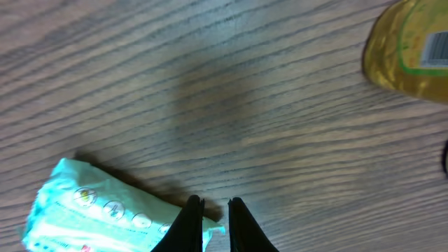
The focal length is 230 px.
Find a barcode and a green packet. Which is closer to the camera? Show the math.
Barcode: at (435, 58), depth ≈ 10.7 cm
Green packet: at (95, 215), depth ≈ 14.2 cm
Depths: 10.7 < 14.2
Closer: barcode
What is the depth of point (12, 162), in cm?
16.3
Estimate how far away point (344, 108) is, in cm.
16.3
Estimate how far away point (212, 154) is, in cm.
16.8
